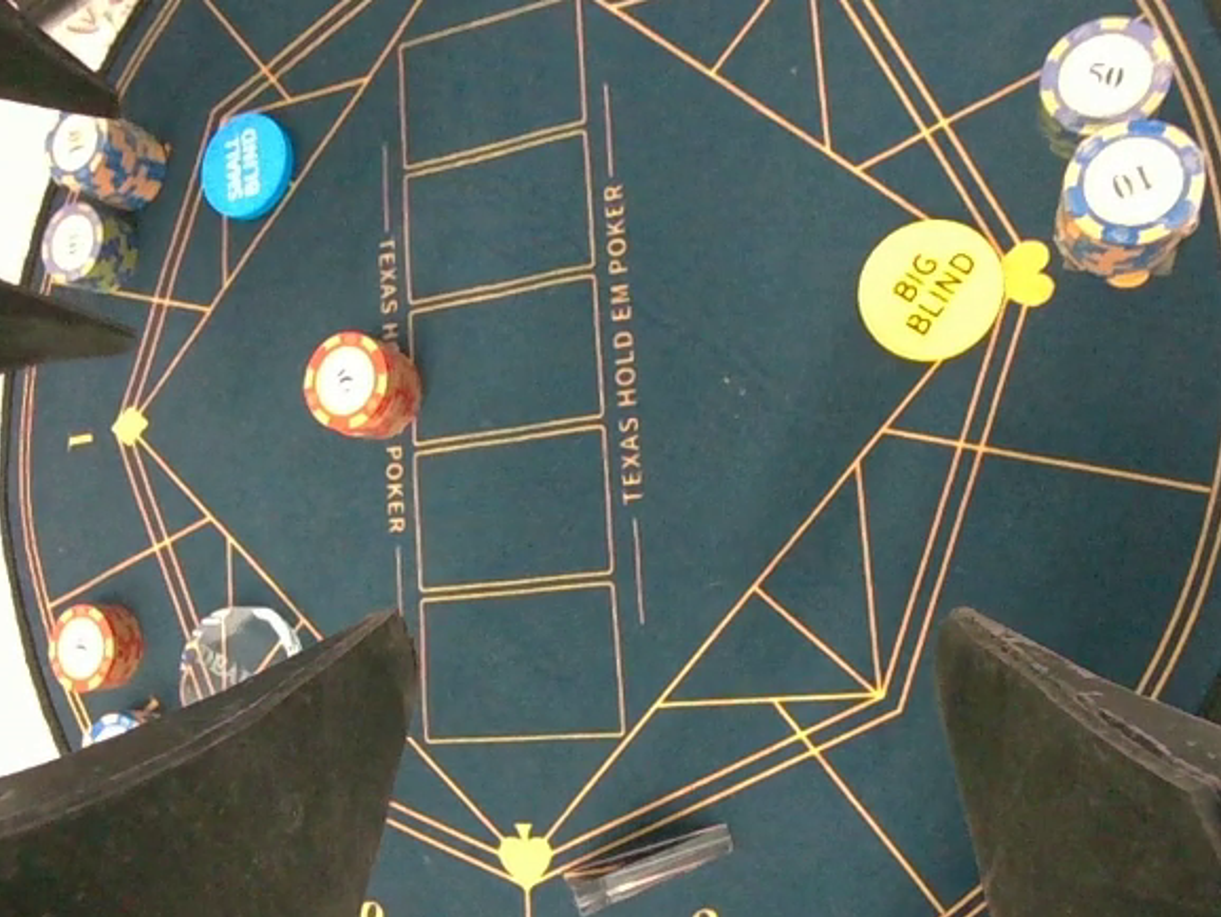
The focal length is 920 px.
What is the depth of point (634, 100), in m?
0.375
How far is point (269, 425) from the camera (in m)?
0.420
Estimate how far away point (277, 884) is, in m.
0.099
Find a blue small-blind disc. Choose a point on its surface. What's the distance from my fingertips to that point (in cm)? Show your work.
Where the fingertips would meet: at (671, 630), depth ≈ 14.9 cm
Blue small-blind disc: at (248, 159), depth ≈ 42.9 cm
Ahead = object depth − fingertip depth = 42.9 − 14.9 = 28.0 cm
Right of the fingertips ≈ -20.2 cm
Down from the fingertips ≈ -18.8 cm
Total distance = √(ahead² + right² + down²) = √(28.0² + (-20.2)² + (-18.8)²) = 39.3 cm
